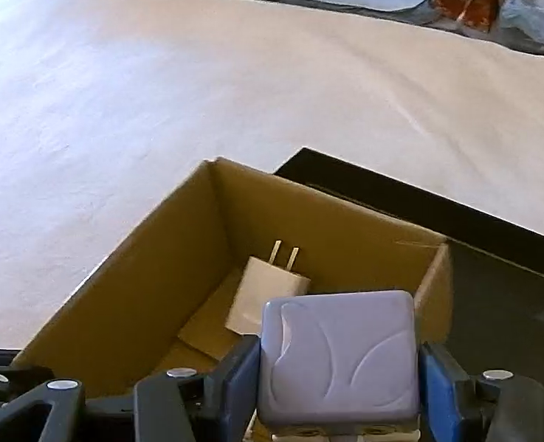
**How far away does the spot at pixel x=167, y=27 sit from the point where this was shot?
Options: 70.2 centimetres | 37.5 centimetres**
70.2 centimetres

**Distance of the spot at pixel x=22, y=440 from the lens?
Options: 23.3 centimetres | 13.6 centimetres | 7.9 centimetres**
7.9 centimetres

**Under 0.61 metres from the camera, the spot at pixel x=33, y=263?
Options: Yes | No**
Yes

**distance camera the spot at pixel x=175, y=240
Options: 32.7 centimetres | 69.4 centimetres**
32.7 centimetres

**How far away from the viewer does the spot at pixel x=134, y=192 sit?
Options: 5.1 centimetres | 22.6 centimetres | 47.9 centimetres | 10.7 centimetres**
47.9 centimetres

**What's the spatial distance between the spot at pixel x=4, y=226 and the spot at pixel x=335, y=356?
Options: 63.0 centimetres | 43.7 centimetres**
43.7 centimetres

